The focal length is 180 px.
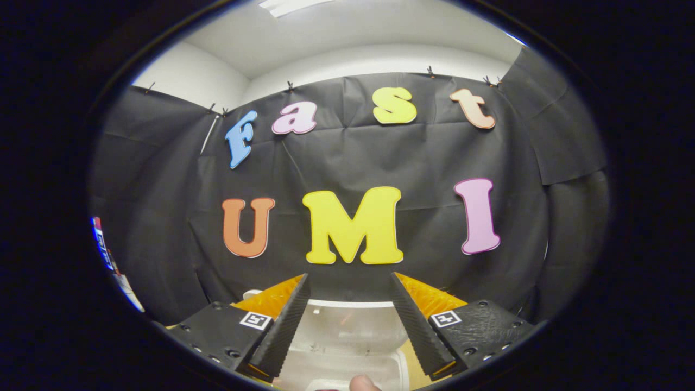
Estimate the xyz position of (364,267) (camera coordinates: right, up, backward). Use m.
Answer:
(0.051, -0.259, -0.550)

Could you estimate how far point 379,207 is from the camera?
0.571 m

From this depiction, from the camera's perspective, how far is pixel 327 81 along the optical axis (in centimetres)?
69.5

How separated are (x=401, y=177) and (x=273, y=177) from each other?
0.505 m

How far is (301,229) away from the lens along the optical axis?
2.007 feet

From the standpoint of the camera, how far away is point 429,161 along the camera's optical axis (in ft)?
1.857

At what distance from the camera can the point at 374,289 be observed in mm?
525

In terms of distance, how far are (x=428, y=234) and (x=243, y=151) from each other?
91.9 centimetres

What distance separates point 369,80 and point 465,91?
485 millimetres

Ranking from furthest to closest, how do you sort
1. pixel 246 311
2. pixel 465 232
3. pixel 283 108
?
pixel 283 108 > pixel 465 232 > pixel 246 311

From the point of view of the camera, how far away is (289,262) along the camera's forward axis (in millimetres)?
598

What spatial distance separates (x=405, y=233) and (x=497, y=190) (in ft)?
1.327

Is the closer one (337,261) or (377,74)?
(337,261)

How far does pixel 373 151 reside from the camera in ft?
1.997

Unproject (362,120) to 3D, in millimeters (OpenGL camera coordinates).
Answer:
(57, 377, -633)

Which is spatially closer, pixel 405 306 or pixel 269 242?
pixel 405 306

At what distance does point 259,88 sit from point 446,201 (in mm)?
1587

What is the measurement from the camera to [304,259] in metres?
0.594

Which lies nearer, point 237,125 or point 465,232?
point 465,232

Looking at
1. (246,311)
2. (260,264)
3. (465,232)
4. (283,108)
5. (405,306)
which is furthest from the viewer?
(283,108)

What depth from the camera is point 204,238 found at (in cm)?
64.6

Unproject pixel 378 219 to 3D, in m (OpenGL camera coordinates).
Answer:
(0.097, -0.067, -0.565)

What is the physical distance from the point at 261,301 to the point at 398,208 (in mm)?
524
